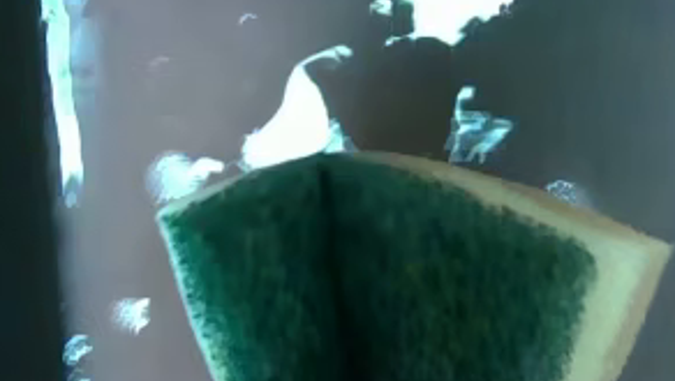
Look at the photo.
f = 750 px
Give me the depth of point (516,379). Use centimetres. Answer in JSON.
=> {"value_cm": 7.6}
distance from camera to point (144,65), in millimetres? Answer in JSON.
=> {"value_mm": 181}
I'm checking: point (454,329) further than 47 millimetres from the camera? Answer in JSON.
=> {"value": true}
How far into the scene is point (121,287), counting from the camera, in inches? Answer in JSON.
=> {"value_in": 7.5}
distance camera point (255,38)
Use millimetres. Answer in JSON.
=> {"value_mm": 177}
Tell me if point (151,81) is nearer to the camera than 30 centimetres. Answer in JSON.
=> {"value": true}
